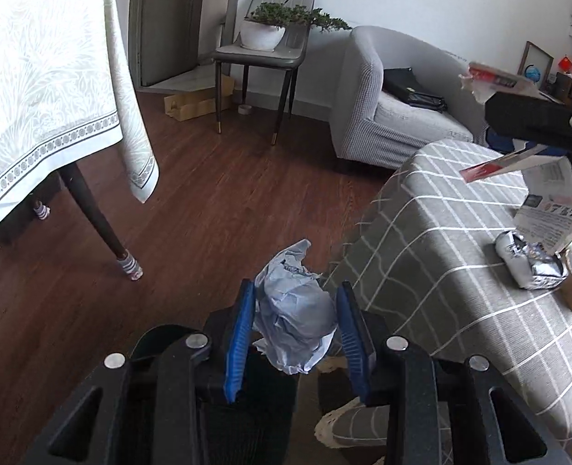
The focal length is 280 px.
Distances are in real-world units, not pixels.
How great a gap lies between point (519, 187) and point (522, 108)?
34.6 centimetres

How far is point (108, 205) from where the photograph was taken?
2.913 ft

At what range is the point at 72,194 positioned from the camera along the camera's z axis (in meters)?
0.453

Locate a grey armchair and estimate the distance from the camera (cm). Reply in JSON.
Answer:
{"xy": [390, 105], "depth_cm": 96.1}

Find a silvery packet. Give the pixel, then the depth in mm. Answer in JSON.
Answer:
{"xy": [528, 262], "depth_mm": 158}

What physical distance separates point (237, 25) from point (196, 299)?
5.093ft

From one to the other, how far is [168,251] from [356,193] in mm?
755

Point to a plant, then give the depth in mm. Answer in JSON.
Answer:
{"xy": [272, 14], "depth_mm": 956}

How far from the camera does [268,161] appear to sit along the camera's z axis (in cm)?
121.8

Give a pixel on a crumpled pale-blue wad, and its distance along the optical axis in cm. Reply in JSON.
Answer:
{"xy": [298, 317], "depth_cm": 11.3}

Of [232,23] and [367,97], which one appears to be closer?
[367,97]

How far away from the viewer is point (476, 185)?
27.1 centimetres

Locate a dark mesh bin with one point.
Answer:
[252, 441]

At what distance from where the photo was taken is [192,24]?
1986mm

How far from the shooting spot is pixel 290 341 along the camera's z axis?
0.120 metres

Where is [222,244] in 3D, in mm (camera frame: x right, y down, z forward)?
(-191, 36, 845)

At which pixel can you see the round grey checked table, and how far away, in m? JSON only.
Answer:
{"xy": [459, 280], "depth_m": 0.162}

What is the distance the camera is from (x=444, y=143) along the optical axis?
0.346 m

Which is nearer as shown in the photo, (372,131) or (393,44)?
(372,131)

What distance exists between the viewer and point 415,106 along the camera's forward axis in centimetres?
106.4

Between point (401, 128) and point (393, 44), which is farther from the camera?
point (393, 44)

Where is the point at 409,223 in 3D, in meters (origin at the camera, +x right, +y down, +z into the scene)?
(0.103, -0.007, 0.219)

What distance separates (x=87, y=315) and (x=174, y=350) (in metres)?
0.739
